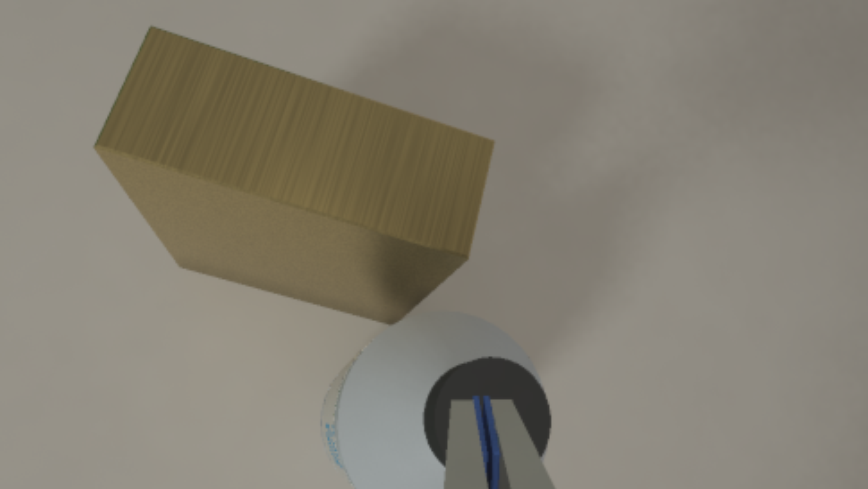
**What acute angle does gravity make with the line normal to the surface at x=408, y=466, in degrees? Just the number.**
55

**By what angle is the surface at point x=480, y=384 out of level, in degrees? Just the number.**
0

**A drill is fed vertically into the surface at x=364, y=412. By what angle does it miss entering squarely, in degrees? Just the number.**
55

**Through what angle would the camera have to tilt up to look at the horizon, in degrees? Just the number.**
70

